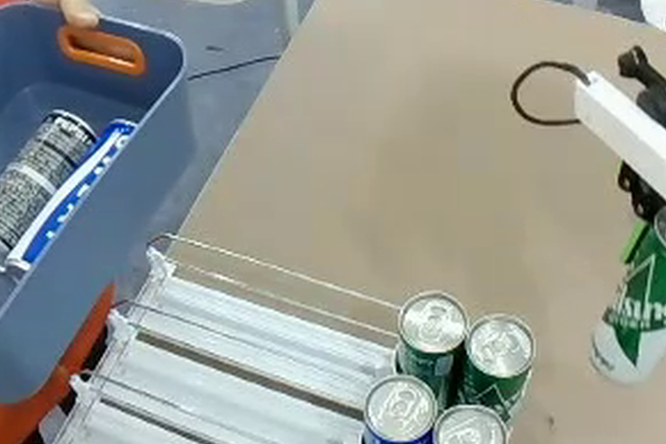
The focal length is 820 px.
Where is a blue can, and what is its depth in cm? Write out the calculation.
Pixel: (399, 410)
Endpoints: (364, 429), (432, 437)
Span in pixels = sqrt((432 - 364)**2 + (437 - 429)**2) = 68 px
True span ~ 4.8 cm
Depth = focal length * true span / span in pixels = 820 * 4.8 / 68 = 57.9 cm
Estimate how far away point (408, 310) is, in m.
0.614
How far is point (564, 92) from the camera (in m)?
0.913
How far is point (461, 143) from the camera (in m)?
0.881
